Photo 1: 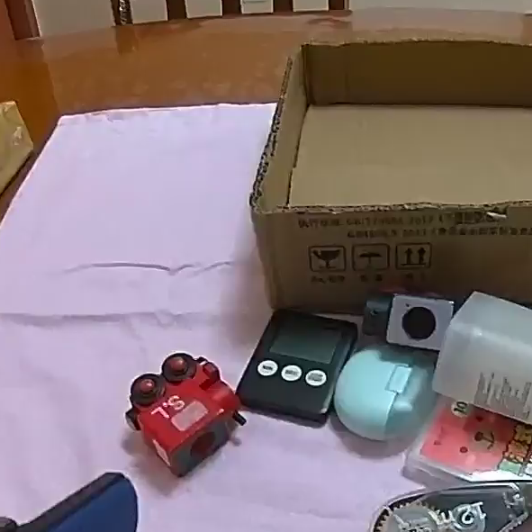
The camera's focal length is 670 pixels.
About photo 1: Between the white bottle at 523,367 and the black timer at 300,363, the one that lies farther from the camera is the black timer.
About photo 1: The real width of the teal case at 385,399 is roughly 2 in.
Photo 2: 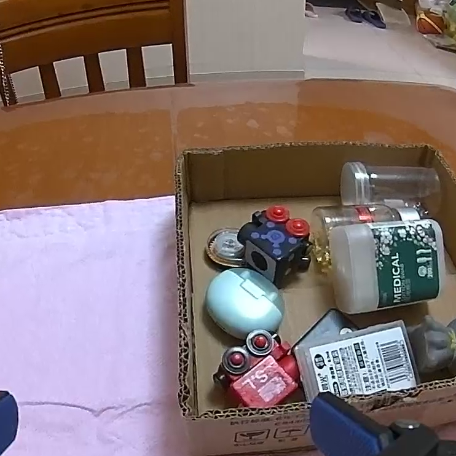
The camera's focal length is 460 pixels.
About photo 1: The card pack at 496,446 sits 13 in from the camera.
